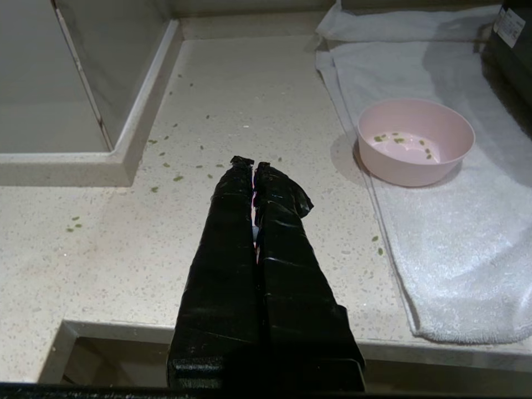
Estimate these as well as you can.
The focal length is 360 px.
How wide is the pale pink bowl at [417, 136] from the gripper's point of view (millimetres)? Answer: 121 mm
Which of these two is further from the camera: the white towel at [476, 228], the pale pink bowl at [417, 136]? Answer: the pale pink bowl
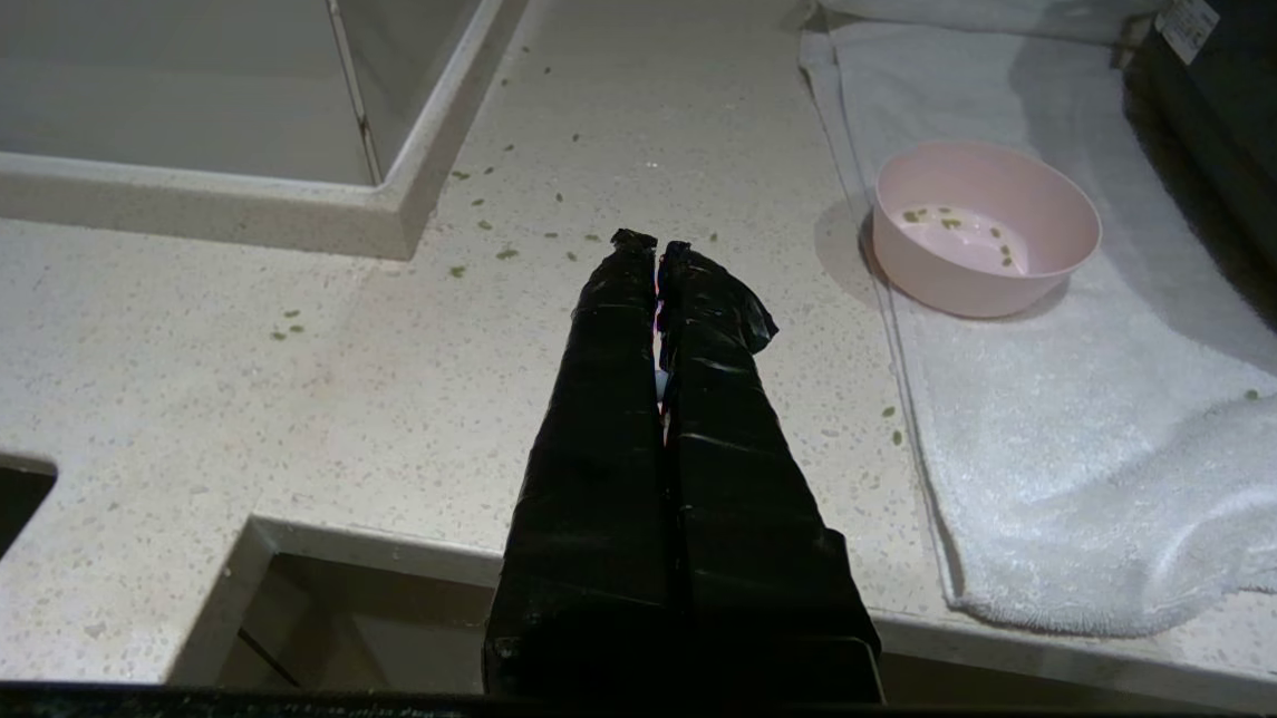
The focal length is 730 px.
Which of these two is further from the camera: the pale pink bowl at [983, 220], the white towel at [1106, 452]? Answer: the pale pink bowl
